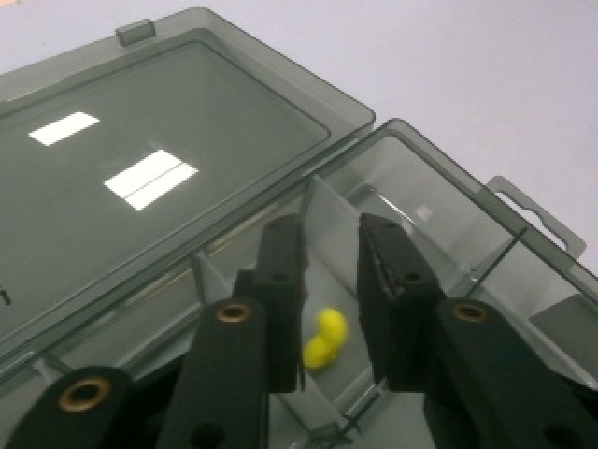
In the actual world, the surface at (x=369, y=25) is how far from the surface at (x=303, y=118)?
A) 169 mm
B) 105 mm
C) 271 mm
D) 435 mm
Answer:
B) 105 mm
What's the z-distance of the surface at (x=413, y=425) from the camera?
A) 295 mm
B) 144 mm
Answer:
B) 144 mm
The surface at (x=232, y=154): less than 300 mm from camera?
A) No
B) Yes
Answer:
B) Yes
Straight-line distance, the surface at (x=232, y=154) to the surface at (x=139, y=367)?
A) 197 mm
B) 102 mm
Answer:
B) 102 mm
Let me know the depth of the surface at (x=507, y=287).
A) 22 mm
B) 44 mm
C) 168 mm
D) 86 mm
Answer:
C) 168 mm
